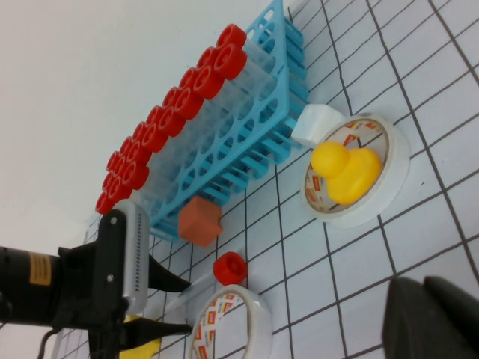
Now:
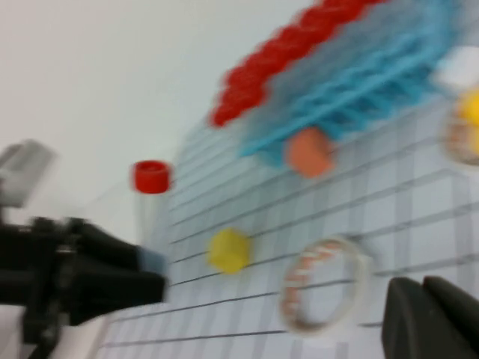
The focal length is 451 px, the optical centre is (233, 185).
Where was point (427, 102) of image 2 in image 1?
[293, 157]
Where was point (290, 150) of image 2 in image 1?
[184, 222]
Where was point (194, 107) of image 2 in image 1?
[93, 189]
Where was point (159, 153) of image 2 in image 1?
[67, 242]
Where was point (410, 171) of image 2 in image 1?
[290, 224]
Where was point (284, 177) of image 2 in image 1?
[185, 248]
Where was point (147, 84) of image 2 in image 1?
[38, 176]
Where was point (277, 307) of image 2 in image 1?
out of view
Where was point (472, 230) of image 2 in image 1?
[348, 272]
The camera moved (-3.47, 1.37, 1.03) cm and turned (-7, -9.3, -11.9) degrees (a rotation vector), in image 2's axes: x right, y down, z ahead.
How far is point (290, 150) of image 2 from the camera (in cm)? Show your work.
Match in image 1: (184, 222)
Lens distortion: small
With the camera's turn undone = (184, 222) rotated by (7, 9.3, 11.9) degrees = (256, 164)
Parallax in x = 256 - 290 = -34 px
Pixels from centre = 256 - 233 = 23 px
Depth = (focal length * move right - pixels from centre * move ahead) / parallax = (451 * (-3.47) - 23 * 1.03) / (-34) = (-1564.97 - 23.69) / (-34) = -1588.66 / (-34) = 46.7 cm
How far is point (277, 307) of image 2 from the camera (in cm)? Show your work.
Match in image 1: out of view, so can't triangulate
Estimated depth: about 40.4 cm
